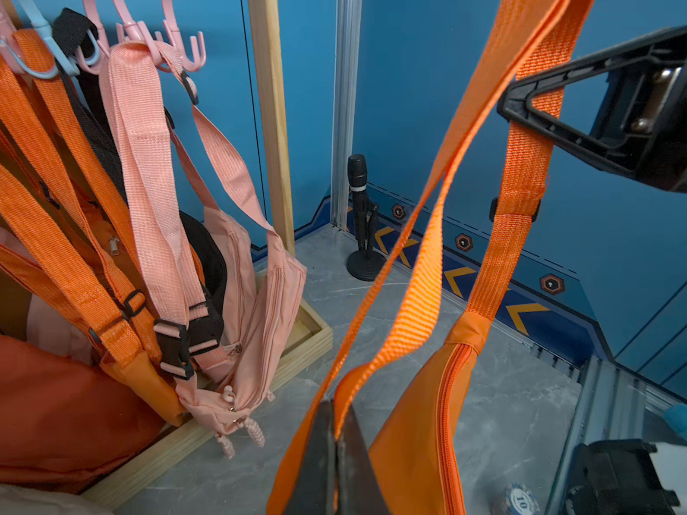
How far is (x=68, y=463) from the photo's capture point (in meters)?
0.321

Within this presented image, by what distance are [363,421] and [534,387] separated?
33.8 centimetres

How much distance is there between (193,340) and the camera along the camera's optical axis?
37.4 centimetres

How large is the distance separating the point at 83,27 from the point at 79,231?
23.1cm

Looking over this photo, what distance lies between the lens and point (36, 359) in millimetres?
290

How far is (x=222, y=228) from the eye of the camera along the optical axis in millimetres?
510

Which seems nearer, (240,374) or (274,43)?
(274,43)

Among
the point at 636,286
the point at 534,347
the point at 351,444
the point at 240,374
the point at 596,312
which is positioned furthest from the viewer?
the point at 534,347

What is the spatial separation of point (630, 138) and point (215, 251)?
1.683 feet

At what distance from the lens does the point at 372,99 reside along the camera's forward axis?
75.1 centimetres

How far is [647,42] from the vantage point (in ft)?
0.484

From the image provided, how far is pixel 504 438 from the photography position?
0.491 meters

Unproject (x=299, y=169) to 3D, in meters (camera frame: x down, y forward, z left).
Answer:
(-0.230, 0.804, 0.126)

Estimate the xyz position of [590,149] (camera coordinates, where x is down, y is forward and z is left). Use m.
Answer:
(-0.061, 0.176, -0.147)

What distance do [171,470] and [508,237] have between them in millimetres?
528

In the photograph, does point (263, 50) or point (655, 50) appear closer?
point (655, 50)

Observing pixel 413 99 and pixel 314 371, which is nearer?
pixel 314 371

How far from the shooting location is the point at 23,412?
0.283 m

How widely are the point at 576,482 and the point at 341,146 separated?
2.691 ft

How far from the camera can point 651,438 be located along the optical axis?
1.670 ft

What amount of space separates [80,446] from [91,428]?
0.055 feet

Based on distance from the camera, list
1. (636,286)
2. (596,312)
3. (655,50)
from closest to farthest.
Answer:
(655,50) → (636,286) → (596,312)

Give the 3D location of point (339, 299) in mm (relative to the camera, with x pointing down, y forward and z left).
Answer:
(94, 705, 11)
